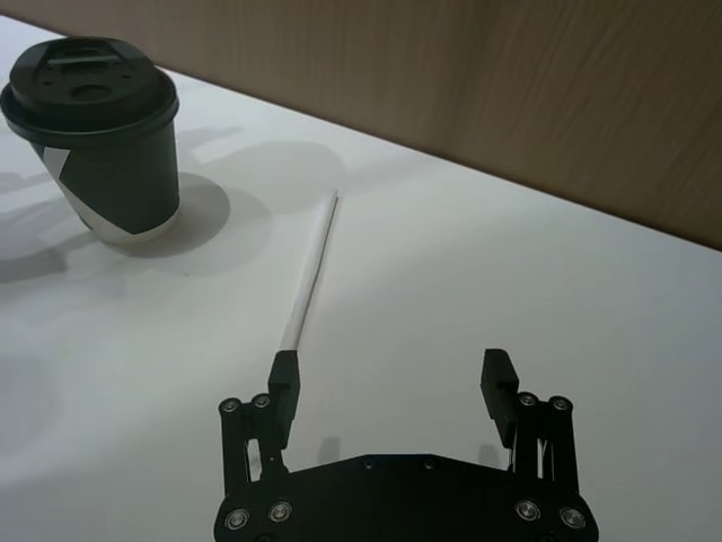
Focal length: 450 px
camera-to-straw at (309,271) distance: 310 mm
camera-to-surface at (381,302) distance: 304 mm
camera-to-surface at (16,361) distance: 241 mm
